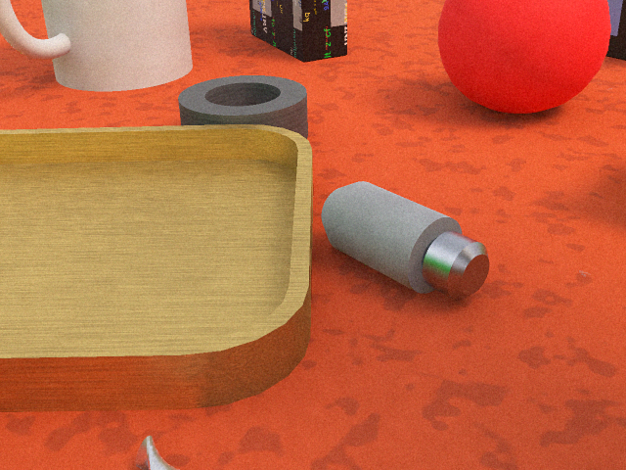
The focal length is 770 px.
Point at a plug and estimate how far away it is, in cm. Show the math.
Position in the image: (404, 240)
Edges: (387, 276), (422, 205)
Size in the image = sqrt((422 - 387)**2 + (276 - 205)**2) = 79 px
Real size ~ 2.2 cm
Distance = focal length * real size / size in the image = 770 * 2.2 / 79 = 21.4 cm
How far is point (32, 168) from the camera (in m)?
0.301
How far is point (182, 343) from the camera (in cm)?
17.5
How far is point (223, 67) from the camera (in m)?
0.431
